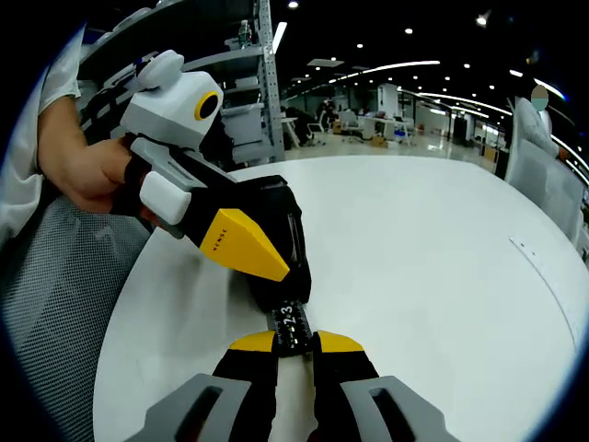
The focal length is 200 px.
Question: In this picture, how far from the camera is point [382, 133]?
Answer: 3900 mm.

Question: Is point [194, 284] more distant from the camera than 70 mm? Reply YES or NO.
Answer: YES.

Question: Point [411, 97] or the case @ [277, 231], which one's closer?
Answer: The case @ [277, 231].

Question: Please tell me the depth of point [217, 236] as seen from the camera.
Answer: 94 mm.

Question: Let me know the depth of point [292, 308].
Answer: 132 mm.

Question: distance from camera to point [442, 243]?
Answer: 184 mm.

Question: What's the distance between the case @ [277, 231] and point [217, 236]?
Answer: 43 mm.

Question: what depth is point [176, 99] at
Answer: 82 mm.

